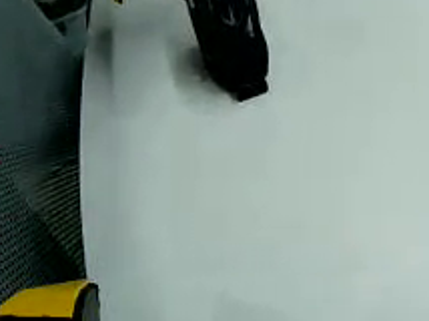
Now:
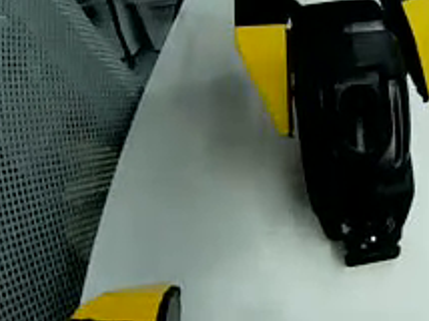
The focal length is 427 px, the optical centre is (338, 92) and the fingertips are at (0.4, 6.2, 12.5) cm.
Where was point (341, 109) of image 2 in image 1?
[219, 5]
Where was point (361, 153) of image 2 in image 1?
[233, 25]
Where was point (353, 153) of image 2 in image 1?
[228, 25]
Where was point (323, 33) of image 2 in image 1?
out of view
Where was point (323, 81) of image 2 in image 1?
out of view
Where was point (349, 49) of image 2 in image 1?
out of view
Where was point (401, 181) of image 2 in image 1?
[258, 46]
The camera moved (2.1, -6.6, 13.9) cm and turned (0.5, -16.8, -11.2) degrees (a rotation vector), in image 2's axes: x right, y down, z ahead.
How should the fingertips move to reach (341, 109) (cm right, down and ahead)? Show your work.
Match in image 1: (219, 5)
Lens distortion: small
Corrected for the turn = (219, 5) rotated by (-0.5, 16.8, 11.2) degrees = (364, 3)
Disparity in y = 3 - 109 = -106 px
Pixels from centre = 3 - 92 = -89 px
Depth = (focal length * move down - pixels from centre * move ahead) / disparity = (427 * (-6.6) - (-89) * 13.9) / (-106) = (-2818.2 - (-1237.1)) / (-106) = -1581.1 / (-106) = 14.9 cm
Right of the camera = (x - centre x) * depth / focal length = (341 - 338) * 14.9 / 427 = 0.1 cm
Down from the camera = (y - centre y) * depth / focal length = (109 - 92) * 14.9 / 427 = 0.6 cm
Offset = (right, down, depth) - fingertips = (0.1, 0.6, 14.9) - (0.4, 6.2, 12.5) = (-0.3, -5.6, 2.4) cm
Would closing now pinch that exact spot? no
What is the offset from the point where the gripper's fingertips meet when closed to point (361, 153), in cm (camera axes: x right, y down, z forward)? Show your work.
Match in image 1: (233, 25)
Lens distortion: small
Corrected for the turn = (233, 25) rotated by (-0.5, 16.8, 11.2) degrees = (374, 24)
Disparity in y = 24 - 153 = -129 px
Pixels from centre = 24 - 92 = -68 px
Depth = (focal length * move down - pixels from centre * move ahead) / disparity = (427 * (-6.6) - (-68) * 13.9) / (-129) = (-2818.2 - (-945.2)) / (-129) = -1873 / (-129) = 14.5 cm
Right of the camera = (x - centre x) * depth / focal length = (361 - 338) * 14.5 / 427 = 0.8 cm
Down from the camera = (y - centre y) * depth / focal length = (153 - 92) * 14.5 / 427 = 2.1 cm
Offset = (right, down, depth) - fingertips = (0.8, 2.1, 14.5) - (0.4, 6.2, 12.5) = (0.4, -4.1, 2.0) cm
Would closing now pinch that exact spot? no
